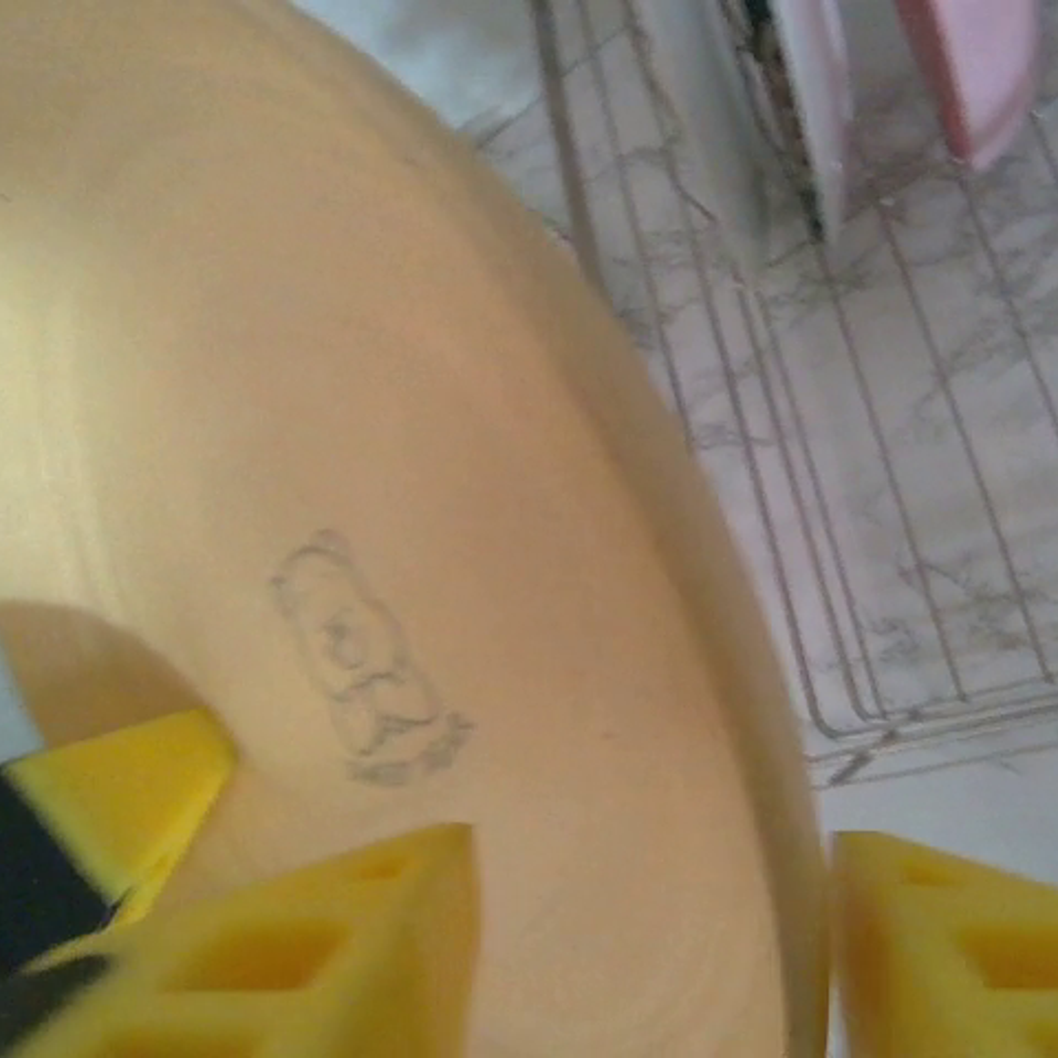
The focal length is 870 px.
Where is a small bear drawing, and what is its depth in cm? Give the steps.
Pixel: (351, 640)
Edges: (300, 547), (398, 735)
Size in pixels = √((398 - 300)² + (735 - 547)²) = 212 px
Real size ≈ 3.6 cm
Distance from the camera = focal length × real size / size in pixels = 870 × 3.6 / 212 = 14.8 cm
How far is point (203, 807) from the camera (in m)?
0.18
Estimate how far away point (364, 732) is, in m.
0.15
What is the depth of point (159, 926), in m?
0.07
